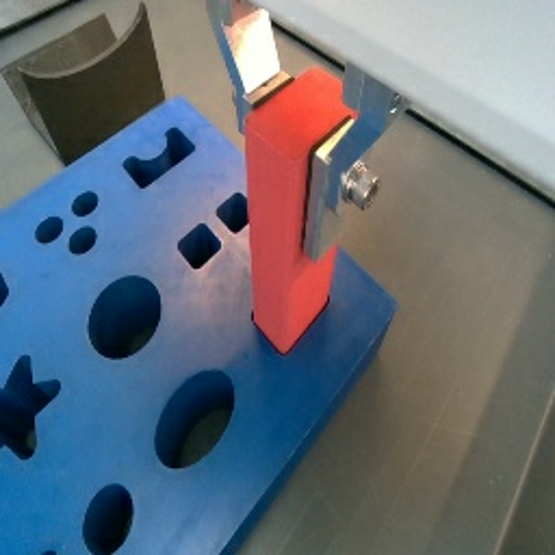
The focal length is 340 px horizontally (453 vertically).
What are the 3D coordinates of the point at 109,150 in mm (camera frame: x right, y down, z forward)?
(-127, -76, 266)

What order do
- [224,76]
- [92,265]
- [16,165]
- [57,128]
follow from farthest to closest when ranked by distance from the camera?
[224,76] → [16,165] → [57,128] → [92,265]

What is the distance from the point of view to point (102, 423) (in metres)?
0.174

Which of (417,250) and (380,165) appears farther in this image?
(380,165)

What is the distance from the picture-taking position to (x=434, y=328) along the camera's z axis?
25.7cm

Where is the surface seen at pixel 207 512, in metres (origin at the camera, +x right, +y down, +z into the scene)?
(-0.030, 0.081, 0.157)

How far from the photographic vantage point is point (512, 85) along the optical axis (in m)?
0.060

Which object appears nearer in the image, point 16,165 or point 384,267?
point 384,267

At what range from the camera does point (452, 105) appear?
2.66 inches

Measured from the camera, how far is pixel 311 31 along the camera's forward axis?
8.3 centimetres

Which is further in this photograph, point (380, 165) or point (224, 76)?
point (224, 76)

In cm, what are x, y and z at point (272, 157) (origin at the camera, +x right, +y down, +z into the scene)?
(0.0, -3.2, 11.8)

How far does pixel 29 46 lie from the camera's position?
425mm

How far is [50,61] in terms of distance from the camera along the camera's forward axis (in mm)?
355

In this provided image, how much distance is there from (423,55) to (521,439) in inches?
9.19

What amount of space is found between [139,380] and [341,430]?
5.06 inches

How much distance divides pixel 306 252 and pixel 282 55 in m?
0.344

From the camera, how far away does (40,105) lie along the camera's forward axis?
284mm

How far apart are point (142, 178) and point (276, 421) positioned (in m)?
0.186

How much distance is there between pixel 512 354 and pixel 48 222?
1.123 feet

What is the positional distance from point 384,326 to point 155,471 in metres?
0.140

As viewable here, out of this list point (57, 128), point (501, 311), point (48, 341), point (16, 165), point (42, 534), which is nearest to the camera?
point (42, 534)

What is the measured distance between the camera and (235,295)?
0.209m
